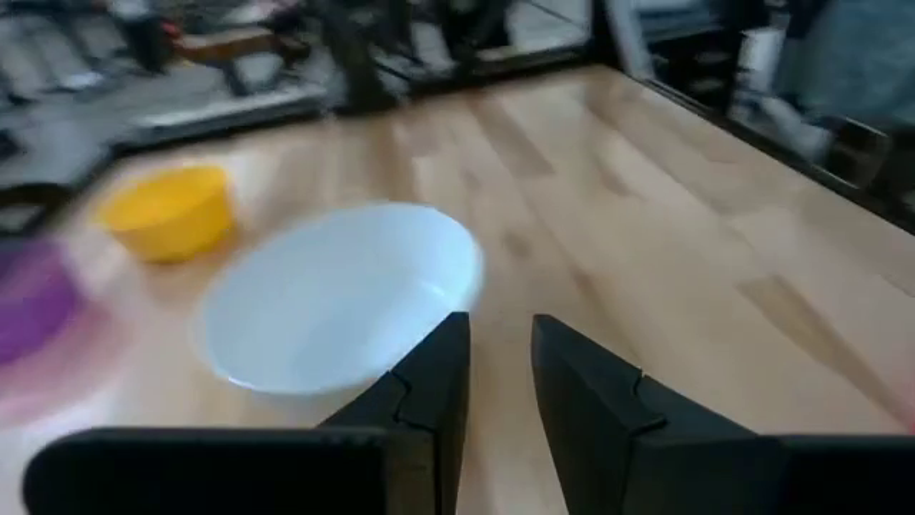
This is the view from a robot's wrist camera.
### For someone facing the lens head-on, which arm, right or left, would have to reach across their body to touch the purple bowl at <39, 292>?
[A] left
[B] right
A

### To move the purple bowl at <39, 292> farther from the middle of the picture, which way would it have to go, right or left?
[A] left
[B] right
A

